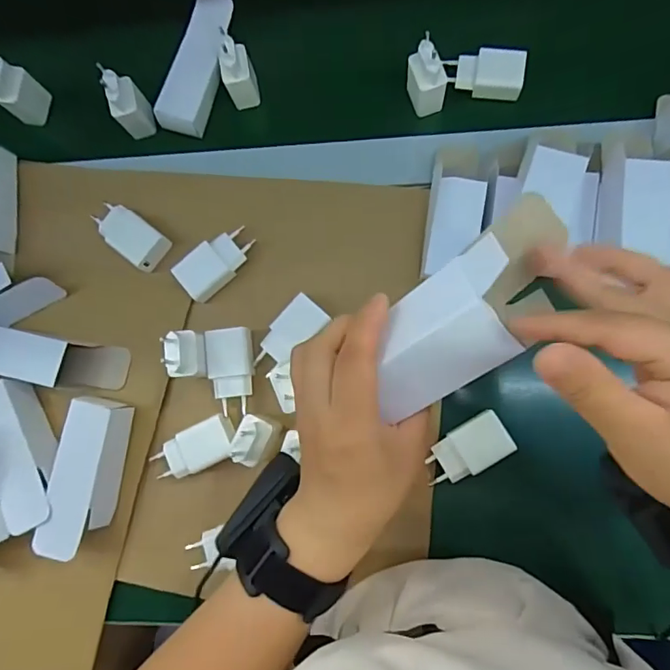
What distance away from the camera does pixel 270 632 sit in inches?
10.87

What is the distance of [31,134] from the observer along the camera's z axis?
55.2 centimetres

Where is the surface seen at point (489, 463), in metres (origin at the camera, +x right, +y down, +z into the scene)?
(0.130, 0.109, 0.417)

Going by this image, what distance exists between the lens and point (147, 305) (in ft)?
2.135

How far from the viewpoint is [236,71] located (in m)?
0.475

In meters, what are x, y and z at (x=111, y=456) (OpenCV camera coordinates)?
(-0.200, 0.109, 0.443)

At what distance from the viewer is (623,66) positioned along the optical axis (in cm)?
78.0

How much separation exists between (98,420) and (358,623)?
0.270 meters

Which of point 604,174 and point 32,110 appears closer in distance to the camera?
point 604,174

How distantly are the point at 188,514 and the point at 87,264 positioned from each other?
31.3 centimetres

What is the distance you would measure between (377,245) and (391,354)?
0.885 feet

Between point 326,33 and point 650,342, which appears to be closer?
point 650,342

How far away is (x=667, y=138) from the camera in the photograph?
44.1 centimetres

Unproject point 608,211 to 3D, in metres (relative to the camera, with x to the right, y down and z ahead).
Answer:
(0.228, -0.103, 0.413)

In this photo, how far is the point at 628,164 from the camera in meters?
0.400

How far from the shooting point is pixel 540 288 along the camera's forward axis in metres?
0.249

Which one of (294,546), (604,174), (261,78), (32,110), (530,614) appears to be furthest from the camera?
(261,78)

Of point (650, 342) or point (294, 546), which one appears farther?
point (294, 546)

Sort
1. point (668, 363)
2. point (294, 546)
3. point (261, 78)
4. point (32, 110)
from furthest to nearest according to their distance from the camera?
point (261, 78) → point (32, 110) → point (294, 546) → point (668, 363)

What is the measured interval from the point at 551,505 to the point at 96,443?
15.55 inches

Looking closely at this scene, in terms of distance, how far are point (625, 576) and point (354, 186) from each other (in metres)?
0.427

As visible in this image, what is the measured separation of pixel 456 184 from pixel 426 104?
110 millimetres

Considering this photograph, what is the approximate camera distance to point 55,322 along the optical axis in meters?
0.559
